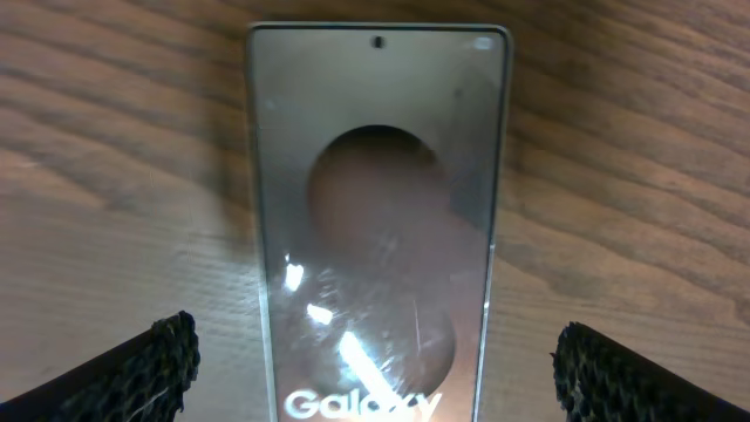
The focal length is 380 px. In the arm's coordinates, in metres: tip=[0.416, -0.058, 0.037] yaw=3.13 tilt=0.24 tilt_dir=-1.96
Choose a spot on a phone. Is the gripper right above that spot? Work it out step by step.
Phone: pixel (379, 95)
Going straight down, the gripper lands at: (366, 290)
Gap right in the image ≈ 0.004 m
Gap up in the image ≈ 0.062 m
Image right, in the arm's axes = (cos(yaw), sin(yaw)) = (cos(3.13), sin(3.13)) = (-1.000, 0.012)
Image up, in the arm's axes = (-sin(yaw), cos(yaw)) = (-0.012, -1.000)
Move = gap right × image right + gap up × image up = 0.004 × (-1.000, 0.012) + 0.062 × (-0.012, -1.000) = (-0.005, -0.062) m
New position = tip + move = (0.416, -0.058) + (-0.005, -0.062) = (0.411, -0.120) m
Distance to move = √((-0.005)² + (-0.062)²) = 0.062 m
Lined up (within 0.02 m)? 0.062 ≥ 0.02, so no
